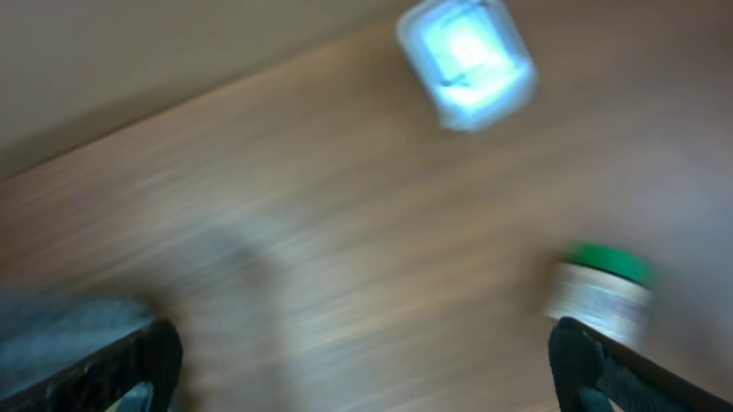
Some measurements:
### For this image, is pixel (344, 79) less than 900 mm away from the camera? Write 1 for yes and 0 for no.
1

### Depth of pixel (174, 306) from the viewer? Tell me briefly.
The camera is 472 mm from pixel (174, 306).

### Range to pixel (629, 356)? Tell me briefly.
The camera is 70 mm from pixel (629, 356).

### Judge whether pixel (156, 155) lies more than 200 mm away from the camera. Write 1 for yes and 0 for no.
1

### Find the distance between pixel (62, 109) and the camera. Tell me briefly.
454 mm from the camera.

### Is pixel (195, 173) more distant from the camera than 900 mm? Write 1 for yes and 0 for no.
0

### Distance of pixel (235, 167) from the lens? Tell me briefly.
It's roughly 497 mm from the lens.

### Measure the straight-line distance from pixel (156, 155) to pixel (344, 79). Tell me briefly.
Just about 284 mm.

